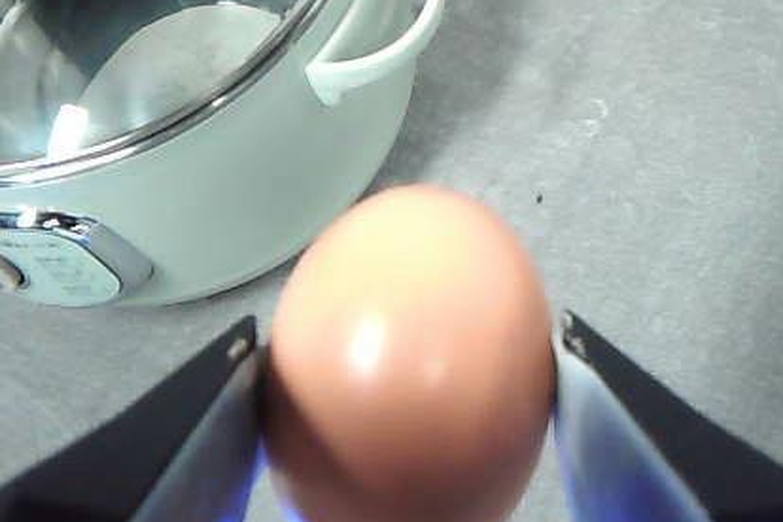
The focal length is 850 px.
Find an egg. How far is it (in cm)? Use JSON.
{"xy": [407, 388], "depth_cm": 10.6}
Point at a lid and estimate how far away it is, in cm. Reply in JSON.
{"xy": [67, 25], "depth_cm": 45.8}
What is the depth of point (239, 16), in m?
0.458
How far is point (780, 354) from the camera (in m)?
0.350
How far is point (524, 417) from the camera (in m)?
0.112
